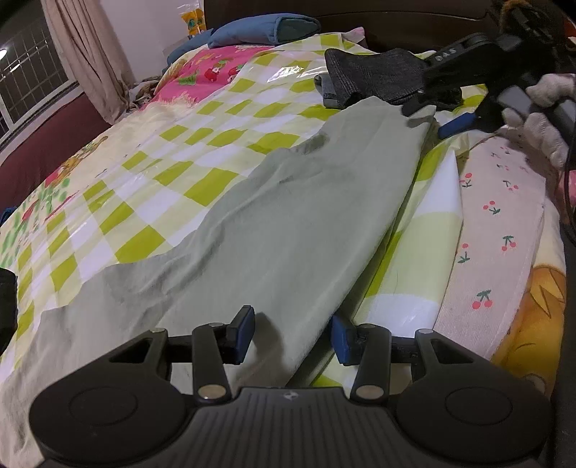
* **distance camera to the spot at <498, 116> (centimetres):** 18.9
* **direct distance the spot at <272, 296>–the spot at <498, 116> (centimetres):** 28.0
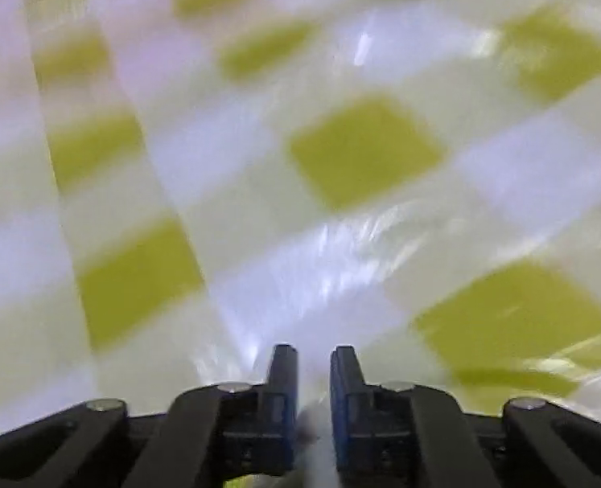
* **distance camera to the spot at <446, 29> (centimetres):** 28.6
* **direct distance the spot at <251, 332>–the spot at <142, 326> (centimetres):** 4.7
